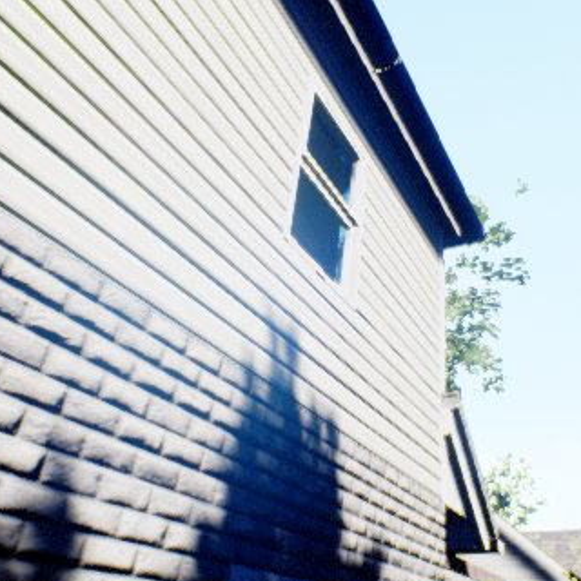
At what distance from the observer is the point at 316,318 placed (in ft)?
12.9

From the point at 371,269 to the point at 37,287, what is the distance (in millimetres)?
3126

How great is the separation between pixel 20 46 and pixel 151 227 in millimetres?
847

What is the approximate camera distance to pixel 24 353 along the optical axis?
2120 millimetres

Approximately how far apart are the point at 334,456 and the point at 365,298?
140cm

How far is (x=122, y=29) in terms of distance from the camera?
286 cm

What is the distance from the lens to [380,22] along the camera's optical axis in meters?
4.91

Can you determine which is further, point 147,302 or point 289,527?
point 289,527

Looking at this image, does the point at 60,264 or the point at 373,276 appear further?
the point at 373,276

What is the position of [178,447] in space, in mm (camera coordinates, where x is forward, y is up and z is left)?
(2639, -699, 481)

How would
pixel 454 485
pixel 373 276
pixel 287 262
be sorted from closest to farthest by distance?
pixel 287 262 → pixel 373 276 → pixel 454 485

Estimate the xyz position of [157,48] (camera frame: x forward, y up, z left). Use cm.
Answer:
(305, 121, 65)

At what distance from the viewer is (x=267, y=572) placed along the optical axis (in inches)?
117

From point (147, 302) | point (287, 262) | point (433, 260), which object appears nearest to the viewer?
point (147, 302)

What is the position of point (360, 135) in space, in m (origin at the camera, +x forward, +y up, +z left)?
(5.25, 1.40, -0.65)

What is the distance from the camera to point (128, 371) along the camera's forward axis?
2.48 meters

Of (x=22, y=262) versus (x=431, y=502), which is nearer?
(x=22, y=262)

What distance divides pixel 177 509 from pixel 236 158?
1.95 meters

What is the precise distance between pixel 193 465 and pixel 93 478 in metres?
0.54

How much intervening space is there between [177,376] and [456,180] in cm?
463

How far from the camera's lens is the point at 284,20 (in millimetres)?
4341

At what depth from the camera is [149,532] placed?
2414 mm

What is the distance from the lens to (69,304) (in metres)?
2.31
